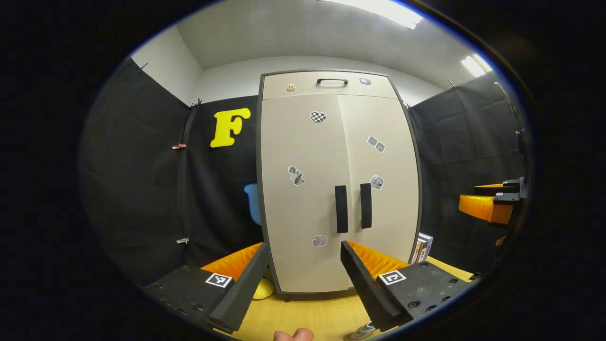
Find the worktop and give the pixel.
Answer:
(307, 315)

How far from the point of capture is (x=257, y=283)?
0.291 feet

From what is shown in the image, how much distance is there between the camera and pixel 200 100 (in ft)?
3.27

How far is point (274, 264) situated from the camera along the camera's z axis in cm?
40.7

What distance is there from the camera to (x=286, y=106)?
1.524 feet

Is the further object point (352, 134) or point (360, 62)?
point (360, 62)

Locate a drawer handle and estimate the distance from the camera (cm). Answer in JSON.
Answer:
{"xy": [332, 79], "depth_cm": 47.8}

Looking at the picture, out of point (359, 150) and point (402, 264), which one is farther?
point (359, 150)

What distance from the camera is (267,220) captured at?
16.72 inches

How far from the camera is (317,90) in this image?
1.578 ft

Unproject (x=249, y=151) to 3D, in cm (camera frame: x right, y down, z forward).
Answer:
(-33.6, -15.2, 92.3)

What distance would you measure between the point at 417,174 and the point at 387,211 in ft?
0.60

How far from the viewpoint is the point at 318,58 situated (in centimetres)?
124.2

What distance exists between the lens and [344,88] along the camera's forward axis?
47.7 cm

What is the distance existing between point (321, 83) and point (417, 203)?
1.991 feet

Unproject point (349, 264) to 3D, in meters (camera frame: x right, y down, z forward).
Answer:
(0.041, 0.093, 0.105)

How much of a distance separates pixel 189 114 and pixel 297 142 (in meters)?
1.06

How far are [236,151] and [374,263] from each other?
98.5 centimetres

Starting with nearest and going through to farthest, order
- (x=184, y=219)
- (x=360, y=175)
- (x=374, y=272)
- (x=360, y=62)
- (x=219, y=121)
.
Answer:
(x=374, y=272) < (x=360, y=175) < (x=184, y=219) < (x=219, y=121) < (x=360, y=62)
